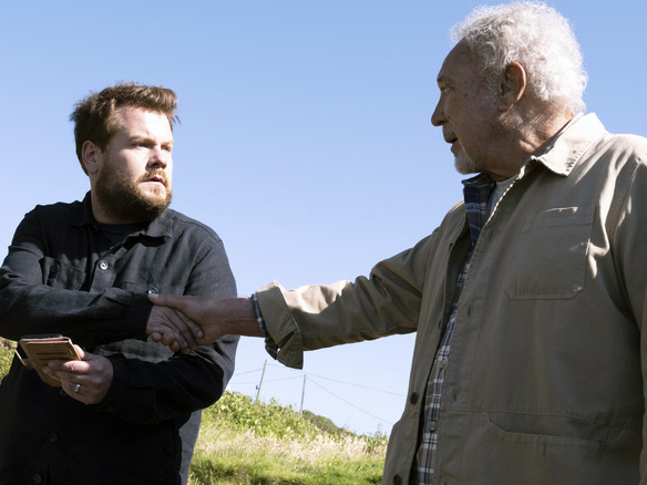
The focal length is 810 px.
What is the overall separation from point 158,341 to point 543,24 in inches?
78.5

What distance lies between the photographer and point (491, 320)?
8.56 ft

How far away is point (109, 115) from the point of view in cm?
389

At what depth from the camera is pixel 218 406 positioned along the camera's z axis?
20.1m

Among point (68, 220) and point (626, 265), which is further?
point (68, 220)

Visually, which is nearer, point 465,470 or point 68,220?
point 465,470

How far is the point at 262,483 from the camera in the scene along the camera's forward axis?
41.5ft

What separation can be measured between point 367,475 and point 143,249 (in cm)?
1112

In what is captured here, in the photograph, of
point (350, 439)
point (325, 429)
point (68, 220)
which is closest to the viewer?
point (68, 220)

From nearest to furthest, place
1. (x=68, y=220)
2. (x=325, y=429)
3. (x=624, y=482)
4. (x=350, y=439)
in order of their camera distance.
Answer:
(x=624, y=482), (x=68, y=220), (x=350, y=439), (x=325, y=429)

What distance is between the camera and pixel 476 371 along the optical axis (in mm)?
2552

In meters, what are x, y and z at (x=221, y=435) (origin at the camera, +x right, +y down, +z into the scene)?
(-2.04, 3.85, 16.04)

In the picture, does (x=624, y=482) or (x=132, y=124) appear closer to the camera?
(x=624, y=482)

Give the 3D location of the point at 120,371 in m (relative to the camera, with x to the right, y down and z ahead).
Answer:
(-0.79, 0.50, 3.13)

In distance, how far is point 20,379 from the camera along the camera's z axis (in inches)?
133

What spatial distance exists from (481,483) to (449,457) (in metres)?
0.14

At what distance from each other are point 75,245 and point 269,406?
17939mm

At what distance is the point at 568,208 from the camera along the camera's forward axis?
2.59 m

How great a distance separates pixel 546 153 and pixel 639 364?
2.61 feet

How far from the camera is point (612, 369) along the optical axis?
2.37 metres

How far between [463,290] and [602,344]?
1.75ft

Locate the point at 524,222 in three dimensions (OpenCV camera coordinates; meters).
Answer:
(0.66, -0.07, 2.69)

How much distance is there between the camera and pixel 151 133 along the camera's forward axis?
386 centimetres
